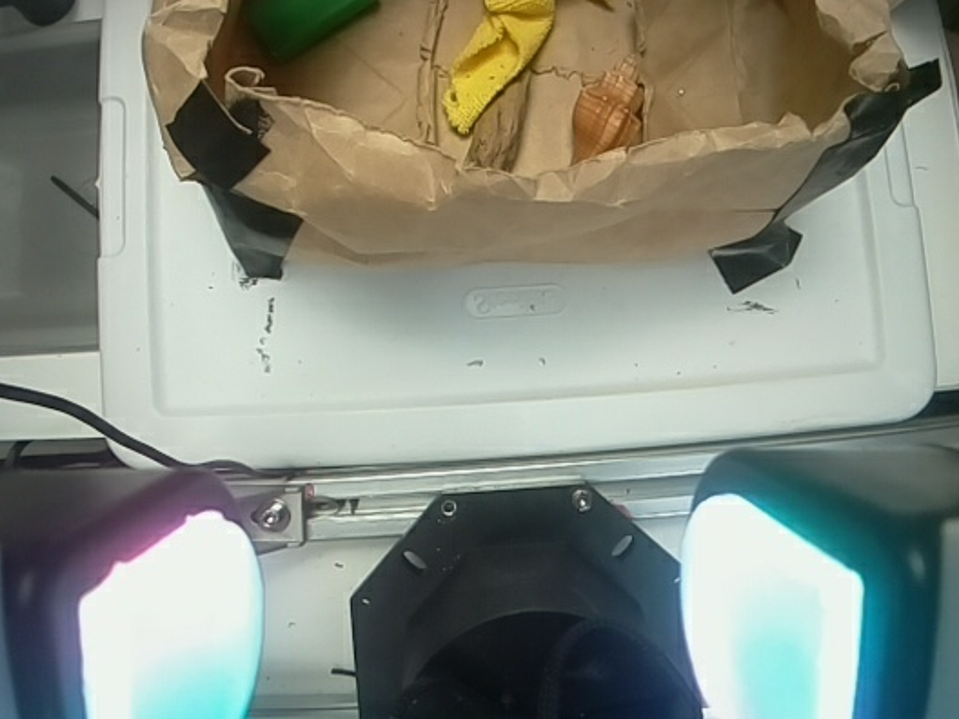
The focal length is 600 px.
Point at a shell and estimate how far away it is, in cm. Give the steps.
Pixel: (605, 122)
Endpoints: (574, 109), (640, 109)
Span in the image = 640 - 574 = 66 px
Real span: about 3.2 cm
Depth = focal length * real span / span in the image = 600 * 3.2 / 66 = 29.1 cm
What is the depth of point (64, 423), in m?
0.30
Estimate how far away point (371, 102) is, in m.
0.30
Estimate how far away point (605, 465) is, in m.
0.28
